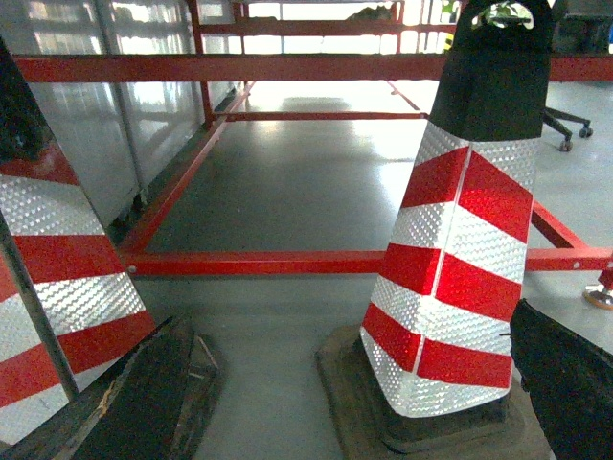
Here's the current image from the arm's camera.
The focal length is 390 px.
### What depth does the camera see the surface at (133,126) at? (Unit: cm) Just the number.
120.9

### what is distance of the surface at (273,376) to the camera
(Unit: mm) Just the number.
769

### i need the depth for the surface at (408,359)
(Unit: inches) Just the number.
21.8

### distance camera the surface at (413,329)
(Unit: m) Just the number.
0.538

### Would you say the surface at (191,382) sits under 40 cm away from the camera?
no

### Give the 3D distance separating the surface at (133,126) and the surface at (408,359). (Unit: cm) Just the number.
109.6

